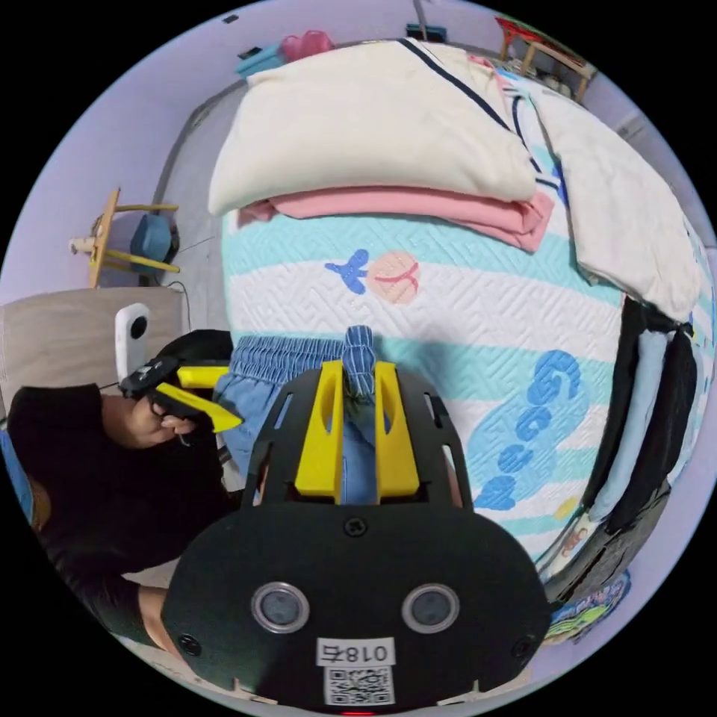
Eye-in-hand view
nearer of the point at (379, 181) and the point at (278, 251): point at (379, 181)
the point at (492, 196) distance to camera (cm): 11.2
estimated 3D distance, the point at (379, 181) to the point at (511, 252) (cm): 13.4
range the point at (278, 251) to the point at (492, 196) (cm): 20.8
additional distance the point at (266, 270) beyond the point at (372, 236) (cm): 3.2
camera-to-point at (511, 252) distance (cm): 14.6
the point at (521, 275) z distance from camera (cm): 14.9
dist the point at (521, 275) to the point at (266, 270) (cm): 25.9
